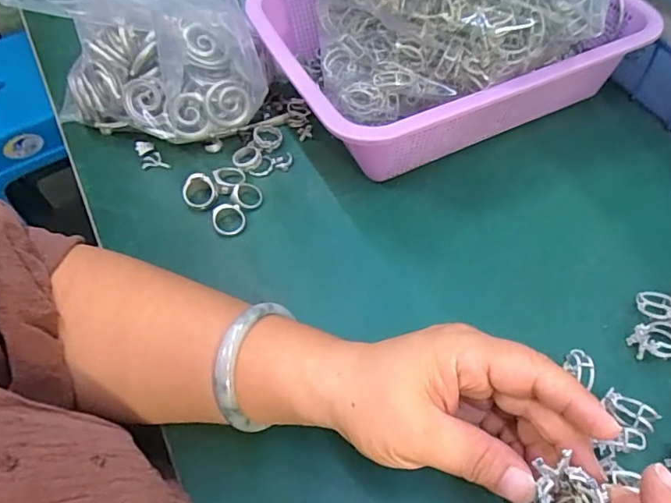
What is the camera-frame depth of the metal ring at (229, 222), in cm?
37.8
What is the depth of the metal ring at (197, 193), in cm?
38.7
